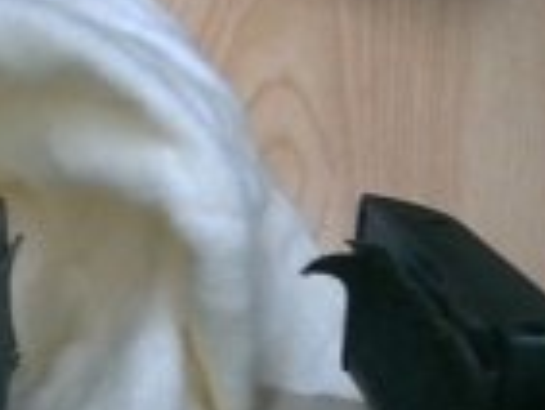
> Looking at this photo, would you say point (x=330, y=168) is nearer to the camera than point (x=121, y=408)?
(a) Yes (b) No
b
> Quick check: how far is point (x=125, y=284) from point (x=9, y=145)?
(a) 1.3 cm (b) 4.5 cm (c) 2.4 cm
c
> What's the camera depth reading for point (x=9, y=145)?
(a) 5.6 cm (b) 2.9 cm (c) 21.2 cm (d) 10.9 cm
d
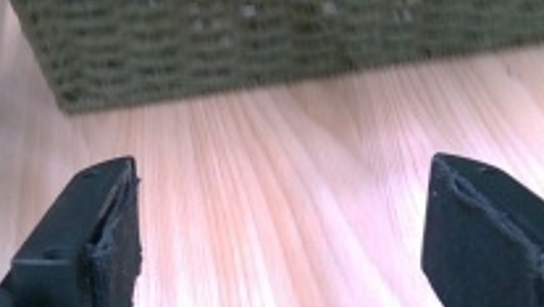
> Looking at this photo, would you say point (x=224, y=253) is nearer to the camera than point (x=442, y=45)?
(a) No (b) Yes
b
> Quick check: how far is point (x=224, y=253) from point (x=471, y=200)?
(a) 5.1 cm (b) 35.7 cm (c) 9.8 cm (d) 18.7 cm
d
> What's the camera depth reading for point (x=542, y=284)?
(a) 3.3 cm (b) 1.5 cm (c) 0.7 cm (d) 7.1 cm
d
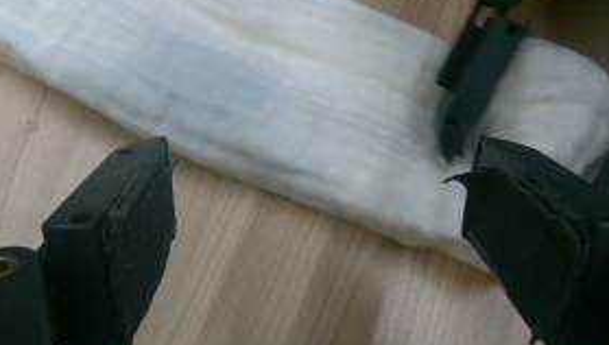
> Quick check: how far is the towel located at (x=239, y=68) from point (x=544, y=195)?
(a) 9.6 cm (b) 2.7 cm (c) 5.1 cm (d) 18.1 cm
a
> What's the camera depth reading for point (x=588, y=143)?
(a) 22.5 cm (b) 12.5 cm
b
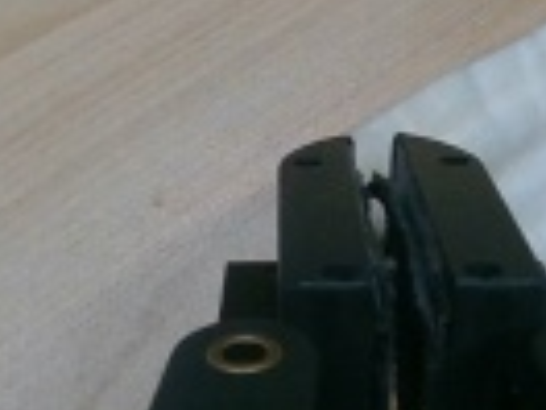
> Quick check: how far is point (x=374, y=105) from point (x=510, y=291)?
(a) 8.4 cm (b) 20.8 cm (c) 13.2 cm (d) 5.4 cm
a
> What's the camera depth reading for point (x=539, y=39)?
(a) 16.8 cm (b) 31.5 cm
a
